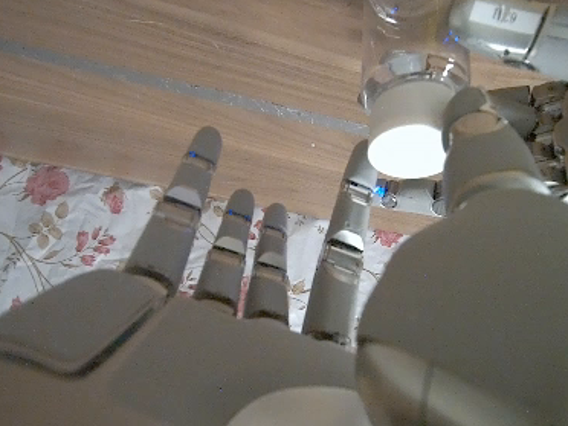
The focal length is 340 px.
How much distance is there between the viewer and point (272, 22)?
0.892 feet

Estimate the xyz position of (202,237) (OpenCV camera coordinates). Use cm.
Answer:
(-13.6, 4.0, 57.8)

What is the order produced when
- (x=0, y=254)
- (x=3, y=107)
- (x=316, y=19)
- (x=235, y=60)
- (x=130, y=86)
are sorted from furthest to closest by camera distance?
(x=0, y=254) → (x=3, y=107) → (x=130, y=86) → (x=235, y=60) → (x=316, y=19)

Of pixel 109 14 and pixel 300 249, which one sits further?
pixel 300 249

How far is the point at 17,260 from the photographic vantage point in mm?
512

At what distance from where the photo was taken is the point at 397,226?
0.602m

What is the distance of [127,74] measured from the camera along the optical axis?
0.345m

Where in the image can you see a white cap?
[409, 109]

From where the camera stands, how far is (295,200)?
561mm

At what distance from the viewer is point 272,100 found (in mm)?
350

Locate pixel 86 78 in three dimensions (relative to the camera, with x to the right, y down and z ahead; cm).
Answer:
(-19.4, -12.1, 35.9)

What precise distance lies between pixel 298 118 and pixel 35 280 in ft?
1.452

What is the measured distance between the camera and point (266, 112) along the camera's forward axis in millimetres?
368

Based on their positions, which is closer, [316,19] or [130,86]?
[316,19]

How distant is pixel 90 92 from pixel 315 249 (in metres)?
0.383

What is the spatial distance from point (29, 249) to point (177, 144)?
283 millimetres

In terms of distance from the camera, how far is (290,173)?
18.83 inches

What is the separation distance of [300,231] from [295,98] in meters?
0.293
